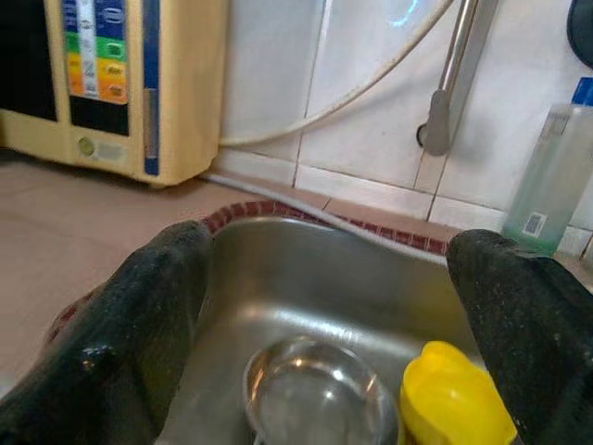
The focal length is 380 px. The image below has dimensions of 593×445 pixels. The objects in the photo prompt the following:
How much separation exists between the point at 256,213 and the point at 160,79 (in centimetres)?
17.7

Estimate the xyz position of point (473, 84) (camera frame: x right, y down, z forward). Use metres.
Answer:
(0.215, -0.158, 0.442)

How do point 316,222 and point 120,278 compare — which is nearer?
point 120,278

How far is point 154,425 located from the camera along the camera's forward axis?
0.066m

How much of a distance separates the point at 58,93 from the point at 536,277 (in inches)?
17.64

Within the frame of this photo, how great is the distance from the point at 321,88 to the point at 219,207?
208 mm

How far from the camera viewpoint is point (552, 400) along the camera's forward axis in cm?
6.2

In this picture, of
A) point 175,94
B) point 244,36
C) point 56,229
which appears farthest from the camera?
point 244,36

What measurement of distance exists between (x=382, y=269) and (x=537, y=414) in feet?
1.214

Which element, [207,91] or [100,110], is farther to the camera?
[207,91]

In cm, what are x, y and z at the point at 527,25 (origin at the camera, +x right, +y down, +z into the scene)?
(26.2, -21.5, 41.3)

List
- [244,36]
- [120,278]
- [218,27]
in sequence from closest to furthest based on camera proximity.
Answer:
[120,278], [218,27], [244,36]

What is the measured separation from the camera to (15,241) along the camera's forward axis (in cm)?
29.4

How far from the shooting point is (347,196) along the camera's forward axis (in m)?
0.516

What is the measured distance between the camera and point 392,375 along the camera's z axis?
0.413 meters

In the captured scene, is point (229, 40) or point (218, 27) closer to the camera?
point (218, 27)

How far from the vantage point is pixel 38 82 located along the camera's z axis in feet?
1.248

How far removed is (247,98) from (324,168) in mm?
143

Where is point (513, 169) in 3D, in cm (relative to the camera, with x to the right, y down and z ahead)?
(27.3, -5.9, 45.9)

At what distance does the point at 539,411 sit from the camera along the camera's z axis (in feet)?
0.213

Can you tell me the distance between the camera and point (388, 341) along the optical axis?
1.450ft

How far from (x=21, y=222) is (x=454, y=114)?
18.51 inches

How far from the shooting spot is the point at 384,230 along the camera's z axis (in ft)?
1.461
